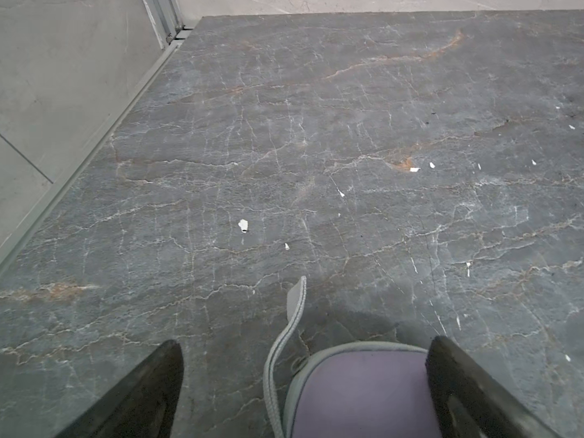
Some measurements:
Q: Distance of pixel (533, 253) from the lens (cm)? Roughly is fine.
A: 16 cm
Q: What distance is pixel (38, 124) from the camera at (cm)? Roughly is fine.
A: 28 cm
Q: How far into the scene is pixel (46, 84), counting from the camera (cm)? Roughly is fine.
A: 28 cm
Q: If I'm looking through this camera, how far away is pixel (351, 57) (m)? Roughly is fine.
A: 0.29 m
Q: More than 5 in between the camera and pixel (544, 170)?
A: Yes
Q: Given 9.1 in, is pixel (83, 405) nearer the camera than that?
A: Yes
